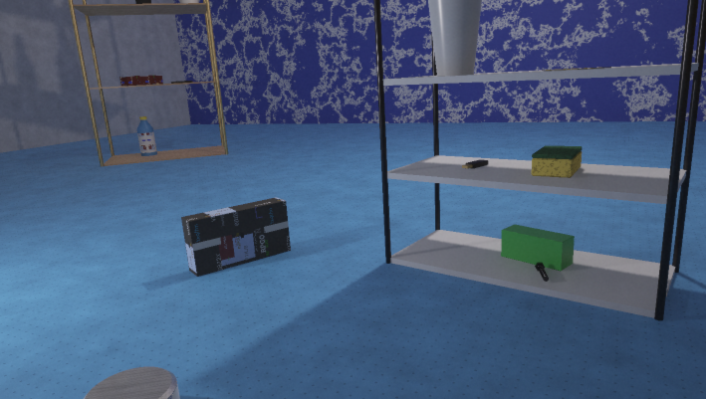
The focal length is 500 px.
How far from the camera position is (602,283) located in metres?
0.699

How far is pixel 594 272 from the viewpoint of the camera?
2.420 ft

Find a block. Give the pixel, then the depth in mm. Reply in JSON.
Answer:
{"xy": [538, 247], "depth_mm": 768}

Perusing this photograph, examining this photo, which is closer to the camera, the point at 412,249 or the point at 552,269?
the point at 552,269

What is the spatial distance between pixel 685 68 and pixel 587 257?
35.2cm

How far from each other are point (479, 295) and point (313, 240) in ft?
1.287

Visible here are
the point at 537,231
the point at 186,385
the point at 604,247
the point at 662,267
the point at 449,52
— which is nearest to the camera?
the point at 186,385

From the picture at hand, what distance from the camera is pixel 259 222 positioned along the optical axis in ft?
2.946

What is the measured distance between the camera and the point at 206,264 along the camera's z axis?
2.795 ft

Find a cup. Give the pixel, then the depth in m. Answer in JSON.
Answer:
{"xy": [455, 33], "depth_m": 0.711}

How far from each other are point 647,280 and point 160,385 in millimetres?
644

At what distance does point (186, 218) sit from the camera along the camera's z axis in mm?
842

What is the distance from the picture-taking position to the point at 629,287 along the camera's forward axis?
681 mm

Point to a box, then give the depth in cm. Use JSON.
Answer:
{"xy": [235, 235], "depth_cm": 87.5}

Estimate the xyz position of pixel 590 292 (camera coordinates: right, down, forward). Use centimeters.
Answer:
(32.5, 12.7, 67.4)

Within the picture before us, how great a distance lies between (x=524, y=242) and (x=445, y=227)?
25.5 centimetres

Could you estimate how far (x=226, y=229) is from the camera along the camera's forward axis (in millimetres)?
863

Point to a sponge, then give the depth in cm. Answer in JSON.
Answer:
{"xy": [557, 161], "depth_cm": 70.1}

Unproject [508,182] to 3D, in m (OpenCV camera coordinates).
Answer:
(0.217, -0.023, 0.694)

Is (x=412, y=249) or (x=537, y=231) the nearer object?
(x=537, y=231)

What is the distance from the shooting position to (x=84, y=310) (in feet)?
2.442
